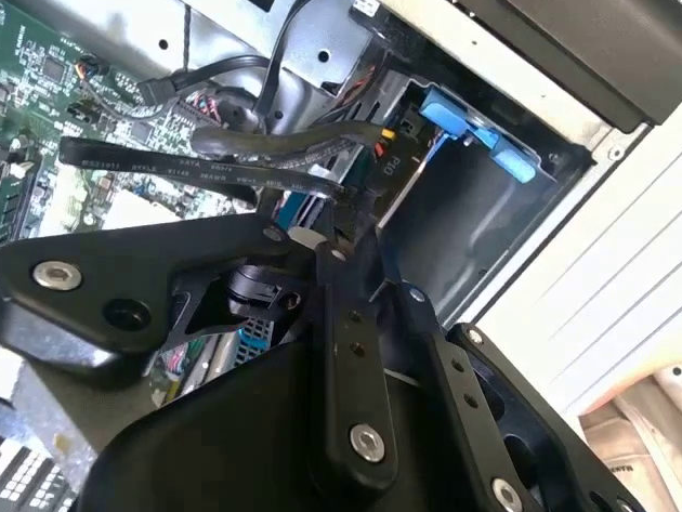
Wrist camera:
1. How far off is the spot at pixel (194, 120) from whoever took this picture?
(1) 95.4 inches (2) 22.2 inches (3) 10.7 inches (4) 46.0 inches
3
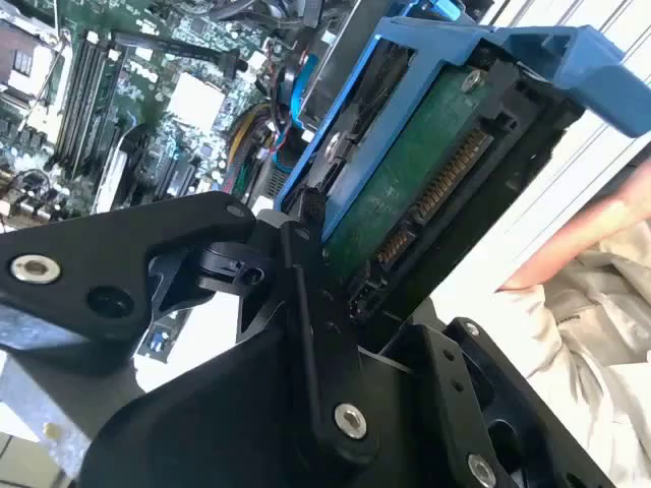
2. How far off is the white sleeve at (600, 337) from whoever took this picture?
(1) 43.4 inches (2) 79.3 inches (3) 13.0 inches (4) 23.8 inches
4
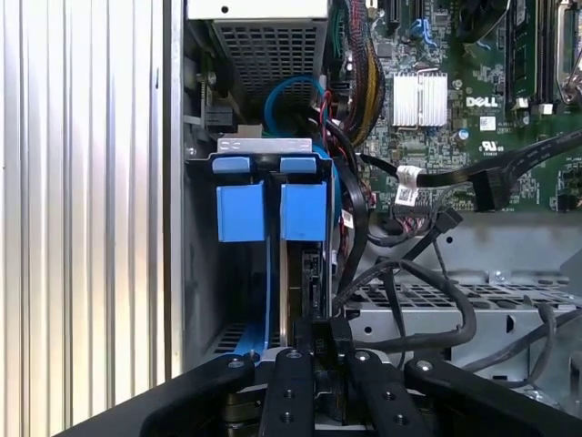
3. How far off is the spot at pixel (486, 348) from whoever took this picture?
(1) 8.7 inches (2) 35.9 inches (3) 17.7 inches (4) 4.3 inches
1
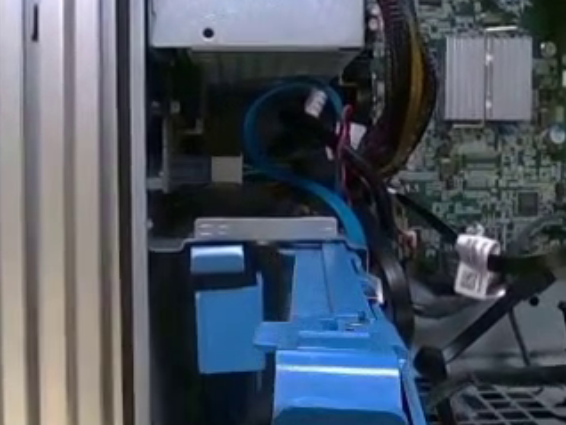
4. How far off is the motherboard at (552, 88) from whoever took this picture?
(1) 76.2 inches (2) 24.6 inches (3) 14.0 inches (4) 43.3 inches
3
